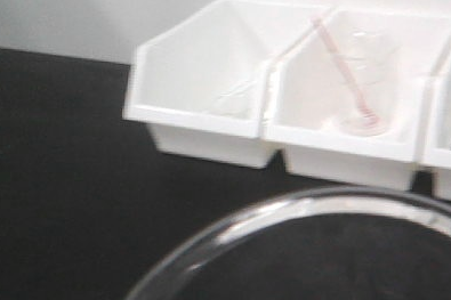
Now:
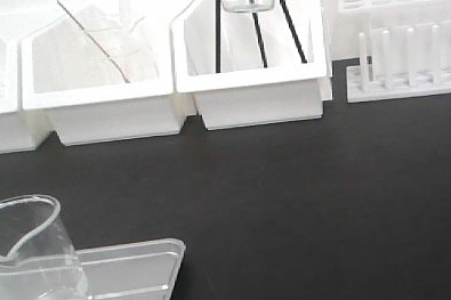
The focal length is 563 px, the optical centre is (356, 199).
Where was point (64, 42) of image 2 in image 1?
[313, 63]
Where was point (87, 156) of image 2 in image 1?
hidden
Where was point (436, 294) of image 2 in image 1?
out of view
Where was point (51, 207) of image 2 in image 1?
out of view
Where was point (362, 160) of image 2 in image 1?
out of view
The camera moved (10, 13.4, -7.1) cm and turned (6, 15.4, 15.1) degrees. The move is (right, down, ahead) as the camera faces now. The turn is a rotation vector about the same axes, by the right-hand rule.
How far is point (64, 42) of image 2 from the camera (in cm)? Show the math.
In image 1: (313, 63)
Lens distortion: small
Without the rotation = (313, 63) rotated by (-6, -15.4, -15.1) degrees = (129, 154)
Shift in y = 154 − 42 = 112 px
Pixels from centre = 154 − 199 = -45 px
Depth = (focal length × move down − pixels from centre × move ahead) ÷ shift = (563 × 13.4 − (-45) × (-7.1)) ÷ 112 = (7544.2 − 319.5) ÷ 112 = 7224.7 ÷ 112 = 64.5 cm
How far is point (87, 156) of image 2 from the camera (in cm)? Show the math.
In image 1: hidden, so can't triangulate
Depth ≈ 59.5 cm
